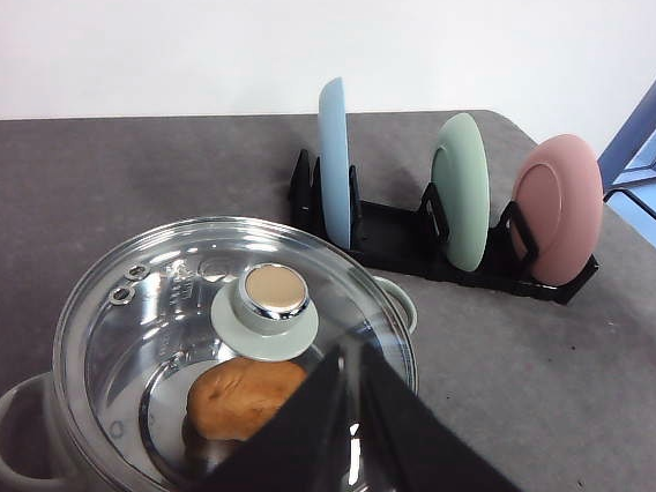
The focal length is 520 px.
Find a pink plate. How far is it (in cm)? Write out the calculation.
Pixel: (557, 205)
Opposite edges: (556, 136), (556, 285)
Apparent size = 285 - 136 = 149 px
True size ≈ 19.2 cm
Depth = focal length × true size / apparent size = 520 × 19.2 / 149 = 67.0 cm
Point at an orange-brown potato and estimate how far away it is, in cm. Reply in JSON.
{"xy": [244, 400], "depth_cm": 37.9}
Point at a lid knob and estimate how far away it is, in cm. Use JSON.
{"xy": [275, 303], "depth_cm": 32.4}
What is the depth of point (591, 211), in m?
0.604
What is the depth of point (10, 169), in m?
0.595
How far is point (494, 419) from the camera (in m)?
0.554
